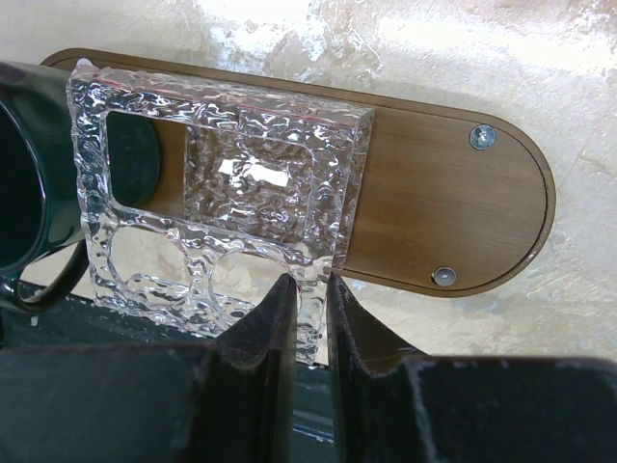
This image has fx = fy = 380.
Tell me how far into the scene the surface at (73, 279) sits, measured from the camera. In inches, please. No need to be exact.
8 in
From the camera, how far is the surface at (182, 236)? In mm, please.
144 mm
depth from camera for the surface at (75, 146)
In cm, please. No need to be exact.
14 cm
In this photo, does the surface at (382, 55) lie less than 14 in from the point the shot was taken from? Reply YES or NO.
YES
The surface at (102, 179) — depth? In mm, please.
142 mm
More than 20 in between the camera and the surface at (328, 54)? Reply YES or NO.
NO
